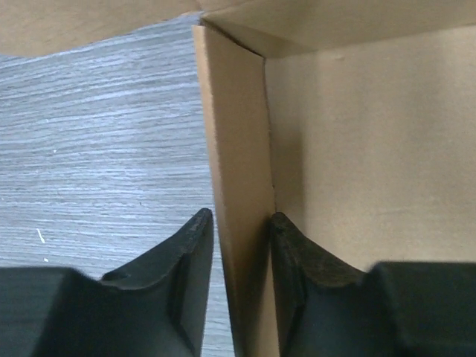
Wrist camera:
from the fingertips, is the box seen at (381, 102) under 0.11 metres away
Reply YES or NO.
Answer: YES
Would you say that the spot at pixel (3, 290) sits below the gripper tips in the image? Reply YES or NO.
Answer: YES
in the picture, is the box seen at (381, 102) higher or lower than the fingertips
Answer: higher
